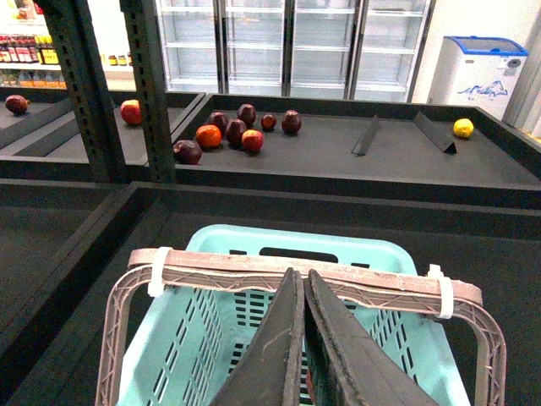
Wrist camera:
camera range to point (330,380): 0.065 m
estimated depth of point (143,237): 0.725 m
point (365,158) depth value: 1.137 m
